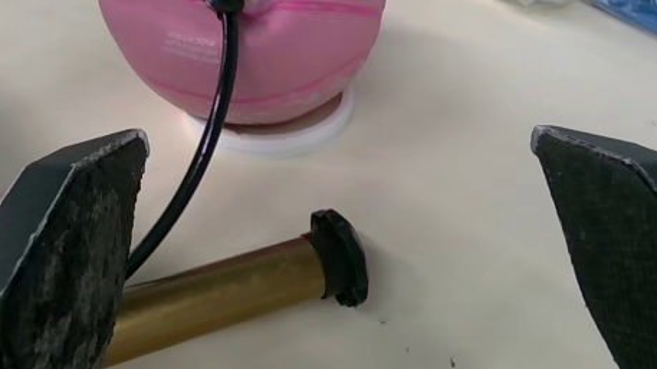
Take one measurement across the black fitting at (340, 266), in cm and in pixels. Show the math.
Actual size: about 4.5 cm
Edge pixels: (323, 209), (352, 305)
Apparent size = sqrt((352 - 323)^2 + (305 - 209)^2) = 100 px
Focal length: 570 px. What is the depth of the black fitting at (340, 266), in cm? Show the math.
Distance = focal length * actual size / apparent size = 570 * 4.5 / 100 = 25.6 cm
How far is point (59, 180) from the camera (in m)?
0.07
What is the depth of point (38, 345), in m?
0.06
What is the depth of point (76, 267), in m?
0.07
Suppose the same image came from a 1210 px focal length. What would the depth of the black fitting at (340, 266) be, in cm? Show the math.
Distance = focal length * actual size / apparent size = 1210 * 4.5 / 100 = 54.5 cm
